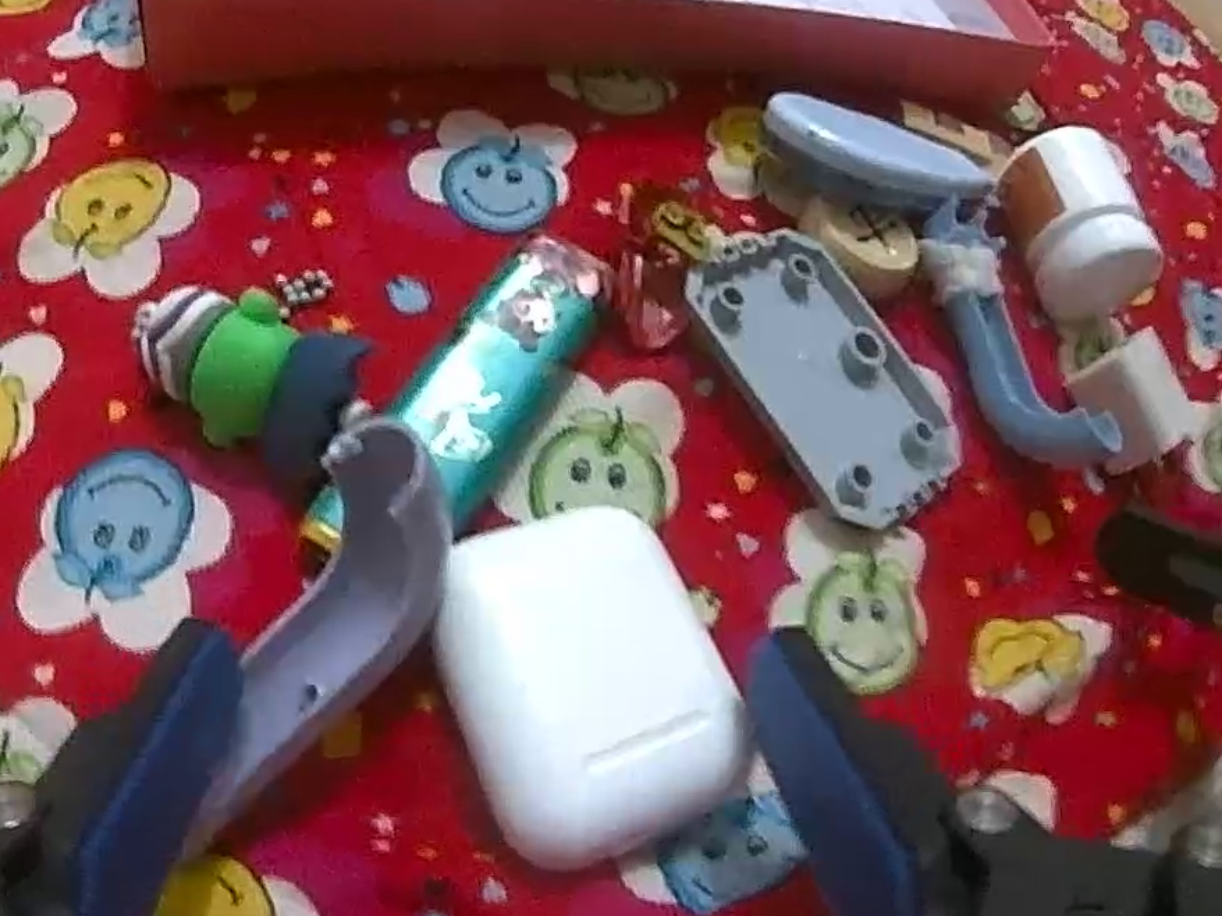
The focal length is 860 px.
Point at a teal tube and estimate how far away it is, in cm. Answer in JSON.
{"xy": [483, 394], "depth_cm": 15.3}
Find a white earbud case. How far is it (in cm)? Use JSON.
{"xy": [588, 687], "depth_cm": 12.2}
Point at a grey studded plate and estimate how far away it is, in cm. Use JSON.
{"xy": [824, 380], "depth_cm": 17.3}
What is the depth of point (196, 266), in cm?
16.9
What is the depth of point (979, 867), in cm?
6.3
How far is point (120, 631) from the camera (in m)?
0.131
